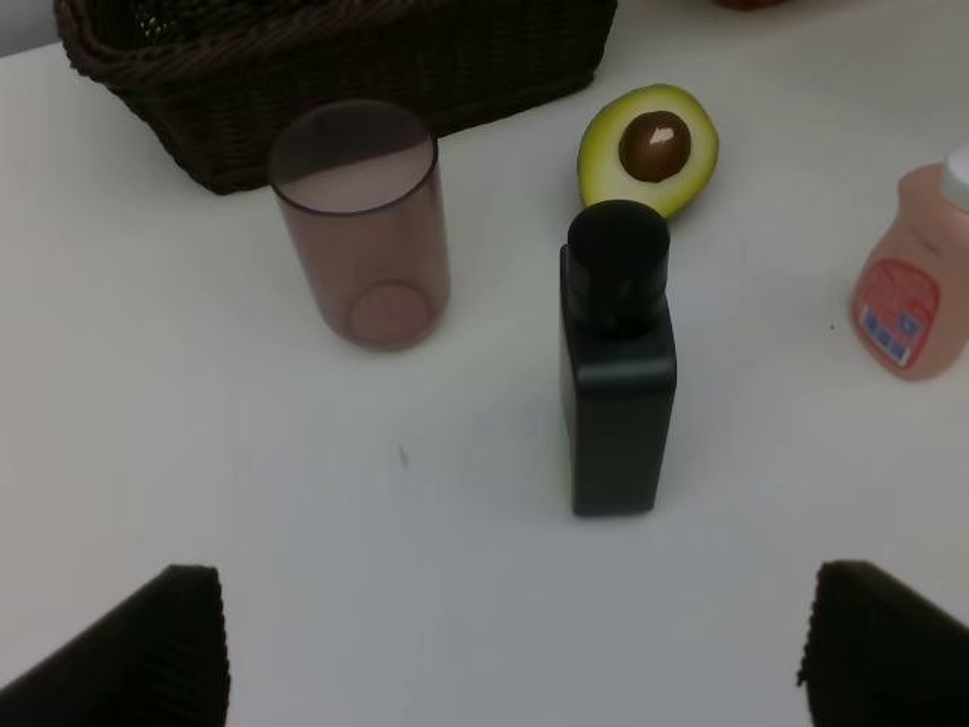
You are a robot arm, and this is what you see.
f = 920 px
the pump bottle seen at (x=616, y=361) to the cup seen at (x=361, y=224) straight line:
12 centimeters
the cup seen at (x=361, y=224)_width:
6 centimeters
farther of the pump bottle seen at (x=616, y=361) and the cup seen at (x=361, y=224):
the cup
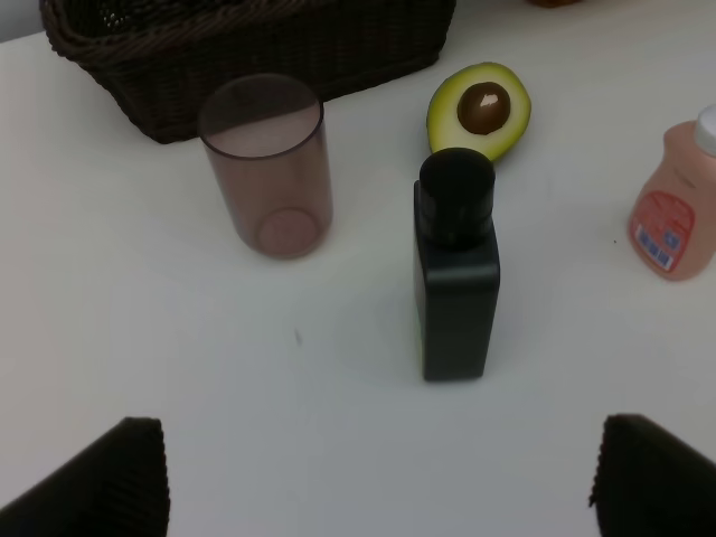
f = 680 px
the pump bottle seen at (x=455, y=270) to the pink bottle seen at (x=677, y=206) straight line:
16 centimeters
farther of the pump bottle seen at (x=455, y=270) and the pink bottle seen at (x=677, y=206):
the pink bottle
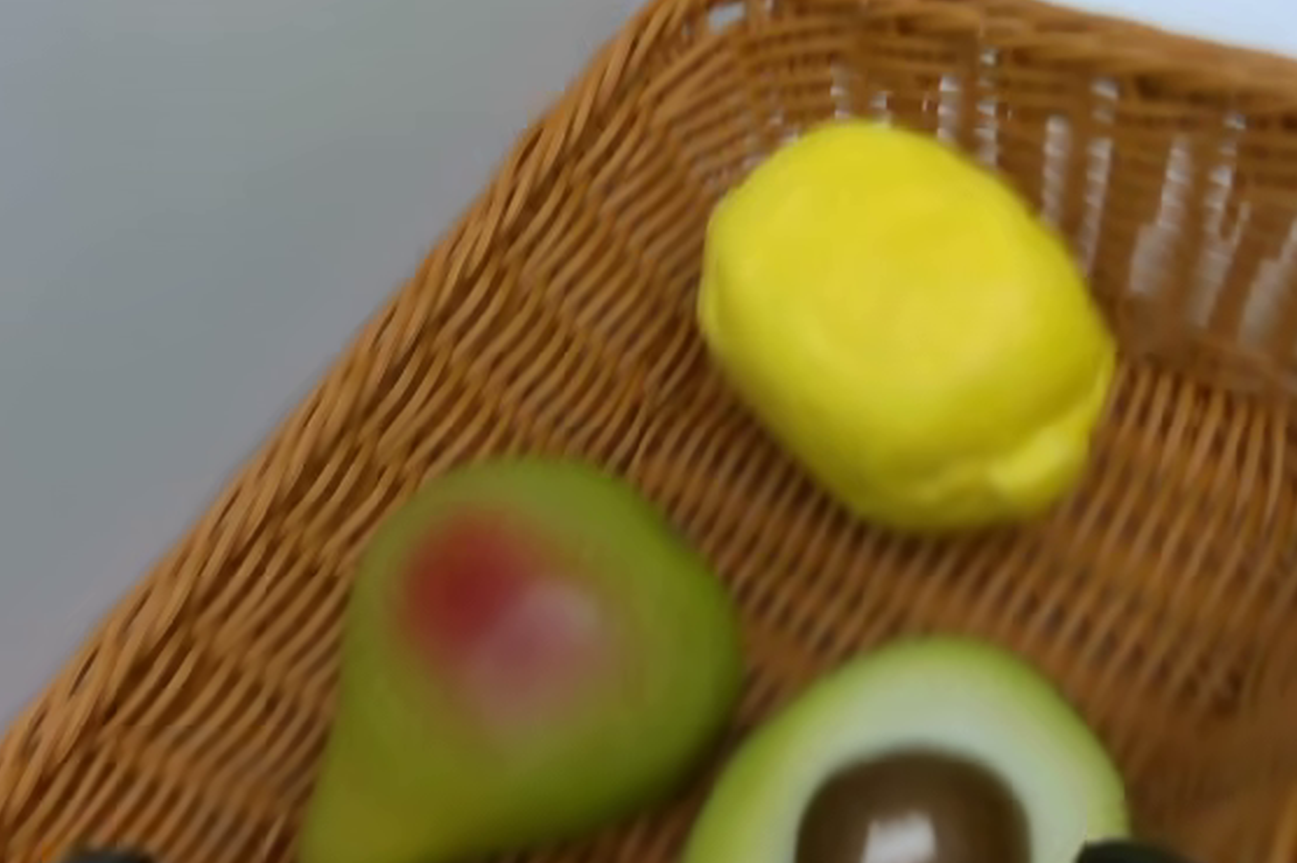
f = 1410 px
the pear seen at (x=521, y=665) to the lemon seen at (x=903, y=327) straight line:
8 centimeters
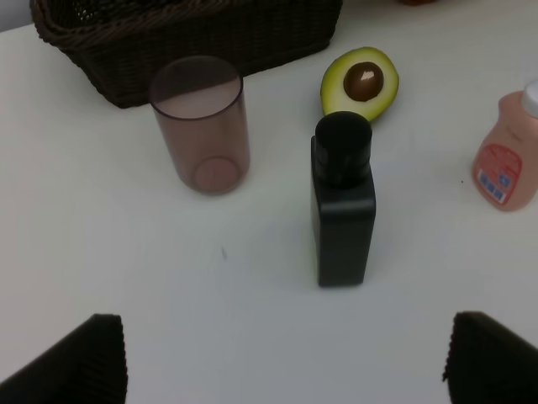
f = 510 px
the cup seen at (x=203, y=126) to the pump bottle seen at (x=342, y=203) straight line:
12 centimeters
